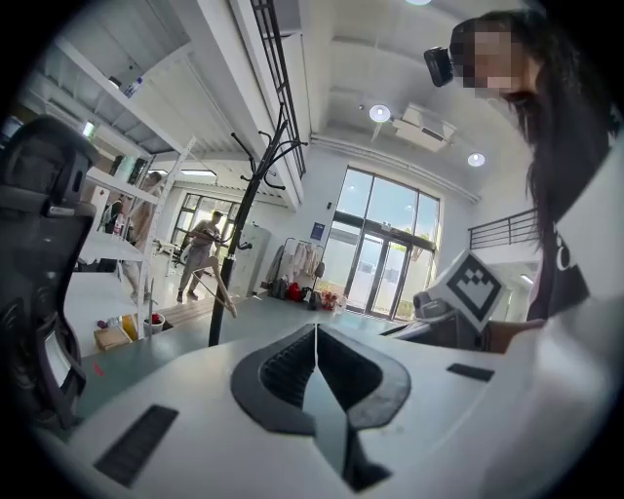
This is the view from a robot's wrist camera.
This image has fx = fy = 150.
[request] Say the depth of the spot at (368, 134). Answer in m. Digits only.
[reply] 3.89
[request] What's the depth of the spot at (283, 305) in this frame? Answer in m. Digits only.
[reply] 3.07
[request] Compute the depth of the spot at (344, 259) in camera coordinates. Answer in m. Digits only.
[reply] 4.16
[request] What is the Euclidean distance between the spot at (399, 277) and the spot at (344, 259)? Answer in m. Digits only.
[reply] 1.80
